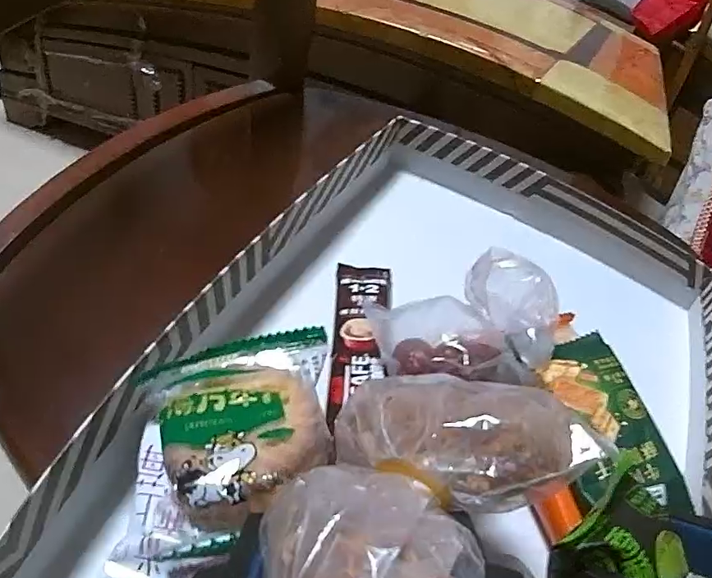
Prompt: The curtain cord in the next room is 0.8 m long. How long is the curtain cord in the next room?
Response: 0.8 m

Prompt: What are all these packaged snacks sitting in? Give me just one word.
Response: Tray

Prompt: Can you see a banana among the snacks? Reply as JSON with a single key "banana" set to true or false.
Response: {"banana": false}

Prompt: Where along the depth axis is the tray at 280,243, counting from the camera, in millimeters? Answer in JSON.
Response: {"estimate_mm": 223}

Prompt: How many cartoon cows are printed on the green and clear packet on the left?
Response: One

